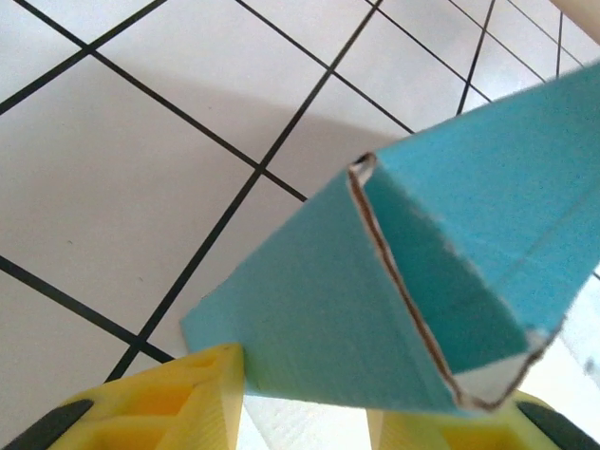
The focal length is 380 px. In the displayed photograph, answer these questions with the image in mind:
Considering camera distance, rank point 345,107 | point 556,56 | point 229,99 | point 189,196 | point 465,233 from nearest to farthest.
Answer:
point 465,233 → point 189,196 → point 229,99 → point 345,107 → point 556,56

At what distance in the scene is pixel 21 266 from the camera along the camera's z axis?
13.4 cm

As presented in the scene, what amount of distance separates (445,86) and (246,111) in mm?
180

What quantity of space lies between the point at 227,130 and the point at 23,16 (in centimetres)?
10.4

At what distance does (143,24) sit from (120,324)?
0.16 metres

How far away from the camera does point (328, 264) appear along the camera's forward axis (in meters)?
0.06

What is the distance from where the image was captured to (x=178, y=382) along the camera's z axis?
0.232ft

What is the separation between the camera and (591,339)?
0.830 feet

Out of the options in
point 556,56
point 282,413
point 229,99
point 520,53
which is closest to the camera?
point 282,413

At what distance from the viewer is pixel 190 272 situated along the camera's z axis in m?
0.16

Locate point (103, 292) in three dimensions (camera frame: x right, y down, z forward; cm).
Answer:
(-7.5, 2.6, 14.2)

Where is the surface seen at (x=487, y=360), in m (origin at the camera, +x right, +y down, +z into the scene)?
(0.024, 0.017, 0.048)

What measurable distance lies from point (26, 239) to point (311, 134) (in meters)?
0.15

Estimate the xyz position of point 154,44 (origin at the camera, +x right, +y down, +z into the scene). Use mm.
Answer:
(-77, -96, 197)

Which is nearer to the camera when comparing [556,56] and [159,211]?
[159,211]

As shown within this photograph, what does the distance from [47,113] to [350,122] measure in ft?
0.53

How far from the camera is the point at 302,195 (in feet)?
0.65

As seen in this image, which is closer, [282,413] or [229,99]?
[282,413]

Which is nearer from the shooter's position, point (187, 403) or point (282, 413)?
point (187, 403)

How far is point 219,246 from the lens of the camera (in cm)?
16.9

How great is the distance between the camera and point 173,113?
0.608 ft

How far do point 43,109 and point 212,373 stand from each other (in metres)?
0.15

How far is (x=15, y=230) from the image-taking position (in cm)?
13.8
